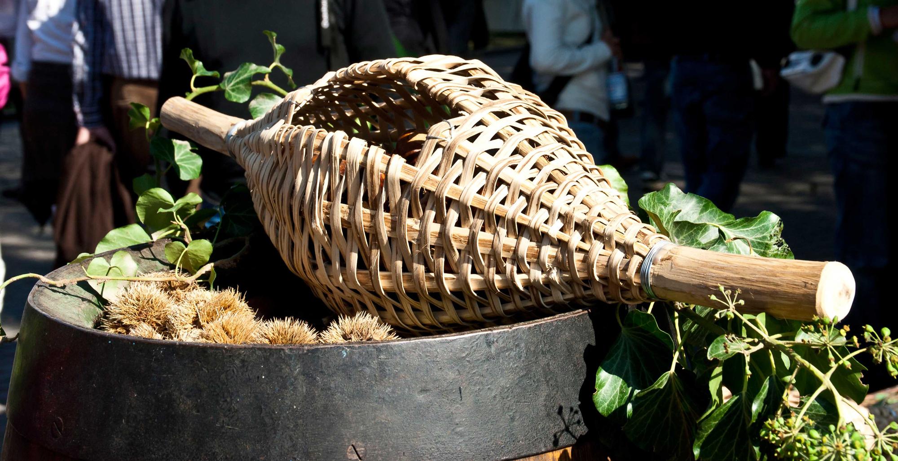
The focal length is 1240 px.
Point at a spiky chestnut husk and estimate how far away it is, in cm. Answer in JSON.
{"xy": [357, 329], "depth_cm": 105.9}
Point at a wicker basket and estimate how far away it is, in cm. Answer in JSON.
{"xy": [453, 201], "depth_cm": 103.0}
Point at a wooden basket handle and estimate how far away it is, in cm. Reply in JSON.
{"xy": [753, 282], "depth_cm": 96.1}
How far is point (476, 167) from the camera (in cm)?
105.5
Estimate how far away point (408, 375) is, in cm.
98.4
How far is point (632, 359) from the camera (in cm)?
103.9
